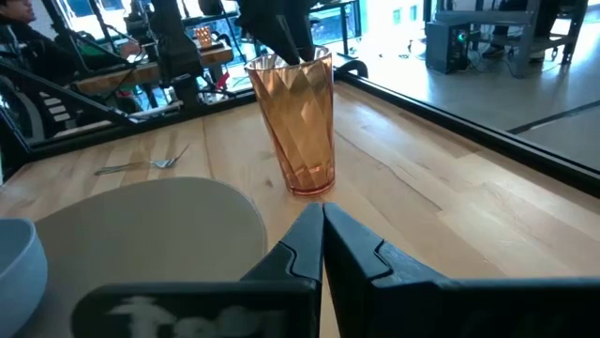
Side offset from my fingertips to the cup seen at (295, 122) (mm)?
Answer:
Something like 14 mm to the left.
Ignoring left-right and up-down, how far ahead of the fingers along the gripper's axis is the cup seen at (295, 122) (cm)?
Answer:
About 21.7 cm along the axis.
